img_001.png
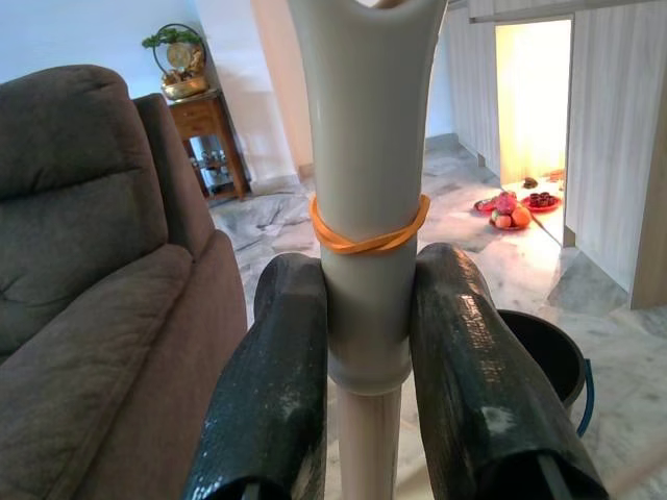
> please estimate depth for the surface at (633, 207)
114.1 cm
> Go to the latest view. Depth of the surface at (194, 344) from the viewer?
87.1 cm
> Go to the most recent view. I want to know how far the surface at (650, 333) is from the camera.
112.7 cm
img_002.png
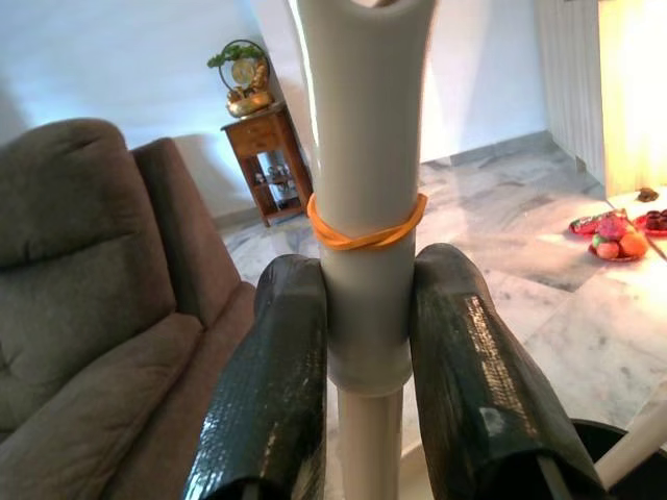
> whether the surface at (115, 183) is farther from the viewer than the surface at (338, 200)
yes
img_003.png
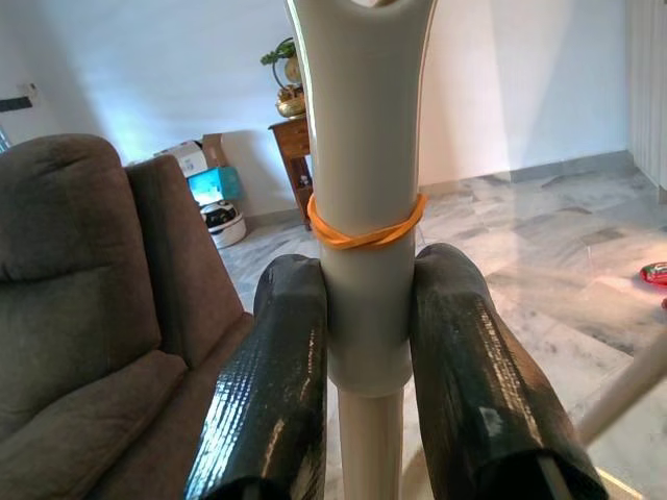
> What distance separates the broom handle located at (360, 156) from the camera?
7.2 cm
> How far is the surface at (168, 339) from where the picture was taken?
77.2 cm
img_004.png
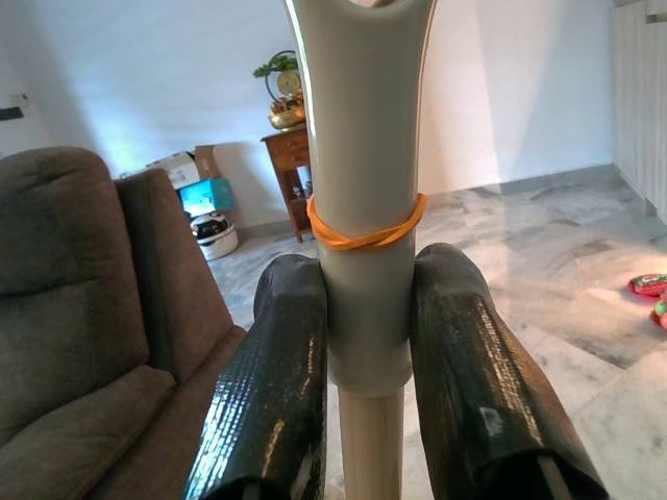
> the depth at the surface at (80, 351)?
72.0 cm
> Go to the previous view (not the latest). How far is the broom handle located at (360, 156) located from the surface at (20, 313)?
90.0 cm
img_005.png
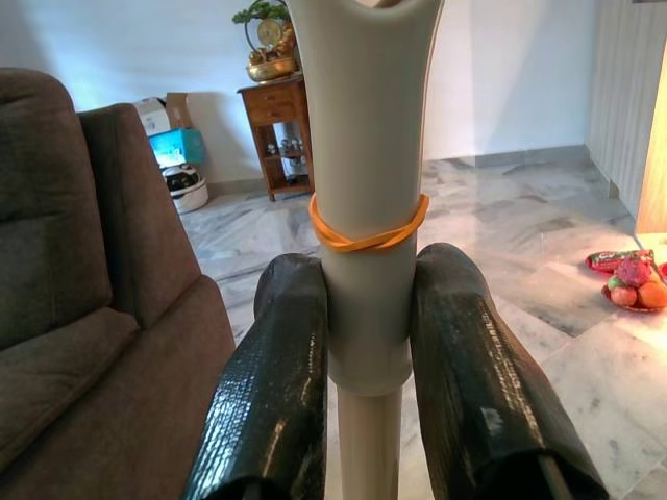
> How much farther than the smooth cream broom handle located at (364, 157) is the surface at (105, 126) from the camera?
69.4 cm
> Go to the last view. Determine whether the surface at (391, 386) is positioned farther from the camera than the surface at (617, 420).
no
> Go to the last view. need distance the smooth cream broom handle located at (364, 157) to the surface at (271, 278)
4.3 cm
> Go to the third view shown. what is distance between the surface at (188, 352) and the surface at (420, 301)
77.9 cm
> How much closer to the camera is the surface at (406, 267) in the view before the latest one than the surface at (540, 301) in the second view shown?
124.7 cm
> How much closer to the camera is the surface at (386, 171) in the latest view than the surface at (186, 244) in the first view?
91.5 cm
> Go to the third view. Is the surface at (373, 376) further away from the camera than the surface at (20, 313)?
no
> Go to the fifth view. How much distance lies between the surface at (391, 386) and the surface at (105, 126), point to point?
83.0 cm
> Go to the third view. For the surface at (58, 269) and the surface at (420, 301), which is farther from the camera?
the surface at (58, 269)
